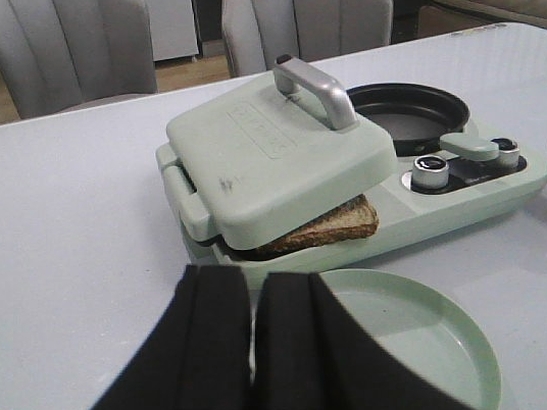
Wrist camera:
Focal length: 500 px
Of pixel (139, 140) and pixel (155, 291), the one with the larger depth is pixel (139, 140).
Of pixel (154, 405) and pixel (265, 23), the one with the larger depth is pixel (265, 23).
Of pixel (137, 218) and pixel (537, 129), the one with the larger depth is pixel (537, 129).
